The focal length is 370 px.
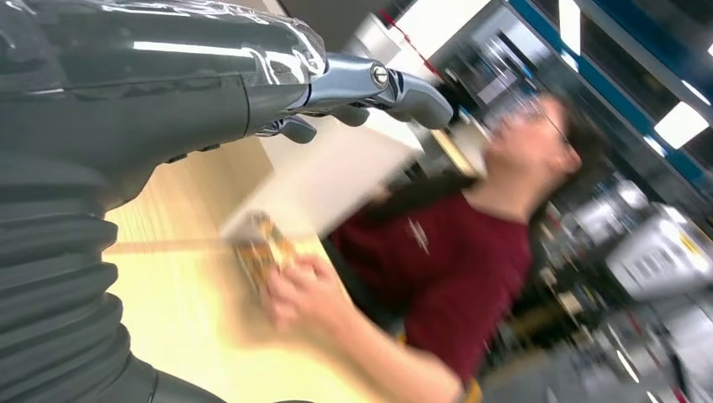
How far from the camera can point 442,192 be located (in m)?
0.834

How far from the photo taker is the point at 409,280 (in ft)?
2.465

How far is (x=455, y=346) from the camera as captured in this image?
602mm

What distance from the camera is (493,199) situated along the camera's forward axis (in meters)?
0.776

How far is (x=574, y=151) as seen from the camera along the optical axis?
2.355 feet
